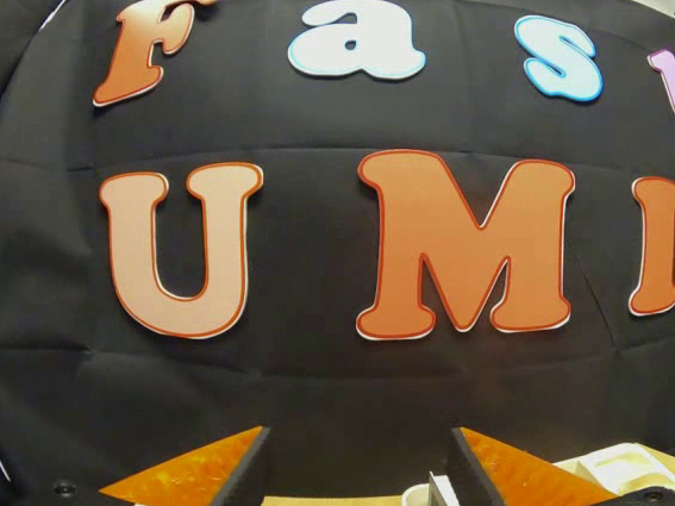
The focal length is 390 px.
Relative to the camera, the point at x=582, y=42 sits at a depth of 59 centimeters.
From the lens, the point at x=249, y=193 is about 57 centimeters away.
From where the picture was taken, the point at x=385, y=448 is about 60 centimeters away.
The segment joining the point at x=341, y=163 and the point at x=249, y=193 has a length of 15 centimeters.
Seen from the camera, the point at x=341, y=163 lies at a depth of 57 centimeters.
